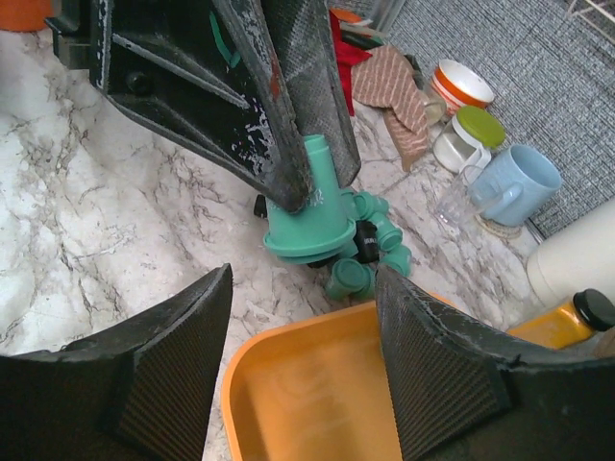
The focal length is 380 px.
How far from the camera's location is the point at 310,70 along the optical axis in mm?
132

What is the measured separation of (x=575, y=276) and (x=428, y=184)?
22.7cm

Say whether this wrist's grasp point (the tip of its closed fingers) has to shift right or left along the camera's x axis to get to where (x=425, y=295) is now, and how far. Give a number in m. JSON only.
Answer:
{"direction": "right", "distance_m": 0.040}

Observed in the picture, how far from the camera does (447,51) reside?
2.459 feet

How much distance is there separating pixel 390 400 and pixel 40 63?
54.7cm

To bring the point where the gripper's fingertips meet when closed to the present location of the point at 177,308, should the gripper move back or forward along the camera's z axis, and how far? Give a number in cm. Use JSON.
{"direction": "back", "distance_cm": 5.1}

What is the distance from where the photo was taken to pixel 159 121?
131 mm

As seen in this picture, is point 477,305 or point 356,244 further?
point 477,305

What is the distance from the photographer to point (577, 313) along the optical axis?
0.388 metres

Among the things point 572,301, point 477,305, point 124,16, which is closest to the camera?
point 124,16

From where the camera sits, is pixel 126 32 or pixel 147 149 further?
pixel 147 149

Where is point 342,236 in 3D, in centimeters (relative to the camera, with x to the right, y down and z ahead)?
(1.2, 0.1, 13.7)

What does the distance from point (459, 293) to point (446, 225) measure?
0.110 metres

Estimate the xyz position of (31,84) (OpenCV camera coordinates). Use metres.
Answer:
(-0.318, -0.170, 0.426)

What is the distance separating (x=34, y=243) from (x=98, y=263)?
0.184 ft

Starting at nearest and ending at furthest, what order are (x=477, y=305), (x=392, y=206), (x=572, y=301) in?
(x=572, y=301) → (x=477, y=305) → (x=392, y=206)

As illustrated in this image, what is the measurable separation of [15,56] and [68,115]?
0.112 m

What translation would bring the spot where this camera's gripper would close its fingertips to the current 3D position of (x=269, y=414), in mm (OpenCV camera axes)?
(-28, 135, 166)

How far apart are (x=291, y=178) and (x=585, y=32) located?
67.3 centimetres

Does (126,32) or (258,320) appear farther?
(258,320)

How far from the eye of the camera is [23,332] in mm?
289

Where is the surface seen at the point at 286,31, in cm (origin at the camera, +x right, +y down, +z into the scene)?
(-0.8, -7.1, 13.2)

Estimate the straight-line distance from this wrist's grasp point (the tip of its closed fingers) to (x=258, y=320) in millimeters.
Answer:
226

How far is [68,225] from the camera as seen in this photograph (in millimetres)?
348

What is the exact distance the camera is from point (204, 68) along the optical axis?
0.121 m

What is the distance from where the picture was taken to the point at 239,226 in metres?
0.414

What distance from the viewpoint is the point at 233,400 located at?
281mm
